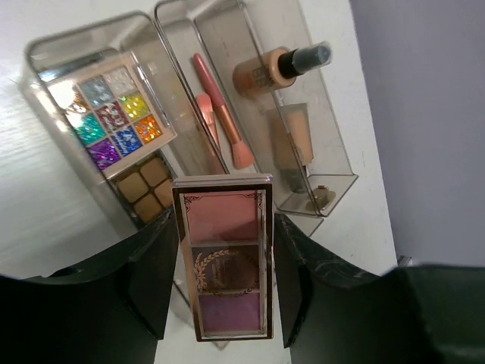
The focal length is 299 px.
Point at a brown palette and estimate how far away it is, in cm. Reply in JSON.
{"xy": [148, 178], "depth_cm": 23.9}
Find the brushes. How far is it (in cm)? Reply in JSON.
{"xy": [220, 114], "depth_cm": 28.5}
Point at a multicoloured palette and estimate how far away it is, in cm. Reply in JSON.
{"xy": [114, 114], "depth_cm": 20.8}
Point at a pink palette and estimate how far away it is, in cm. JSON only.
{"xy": [224, 219], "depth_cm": 14.2}
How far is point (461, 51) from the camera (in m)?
0.428
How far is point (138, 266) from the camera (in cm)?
8.2
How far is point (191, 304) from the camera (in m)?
0.166
